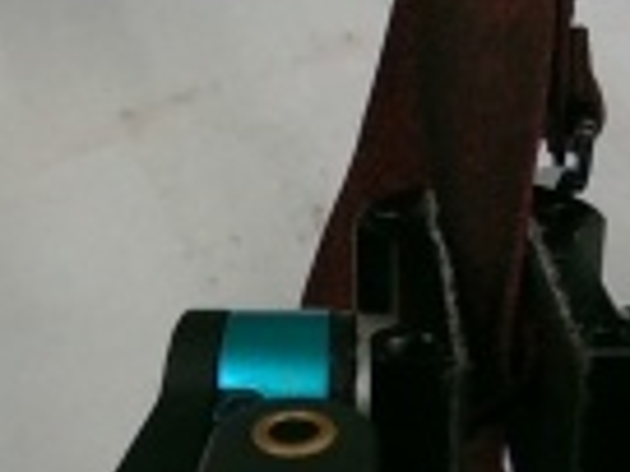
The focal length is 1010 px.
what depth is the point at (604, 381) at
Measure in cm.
7.6 centimetres.

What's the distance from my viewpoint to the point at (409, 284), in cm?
8.8 centimetres.

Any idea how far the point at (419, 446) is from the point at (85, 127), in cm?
23.4 centimetres.

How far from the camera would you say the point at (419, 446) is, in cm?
7.7 centimetres.

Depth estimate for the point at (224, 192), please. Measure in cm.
26.6 centimetres.

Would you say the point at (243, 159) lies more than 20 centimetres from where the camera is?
Yes.

